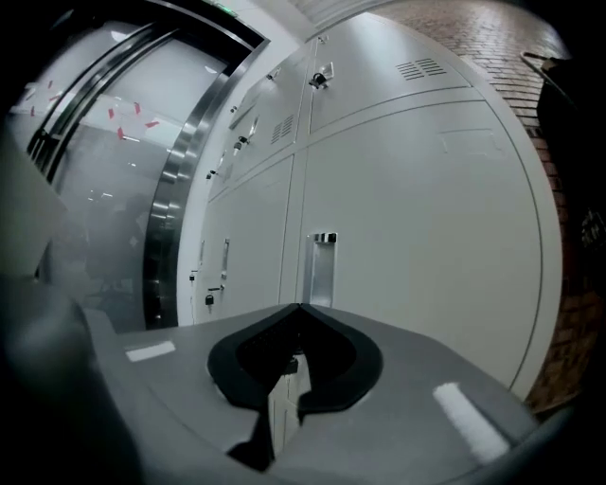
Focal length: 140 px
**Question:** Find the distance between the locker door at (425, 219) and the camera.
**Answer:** 10.1 cm

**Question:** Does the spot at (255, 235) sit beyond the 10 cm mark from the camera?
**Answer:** yes

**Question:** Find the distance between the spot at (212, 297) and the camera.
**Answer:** 31.9 cm

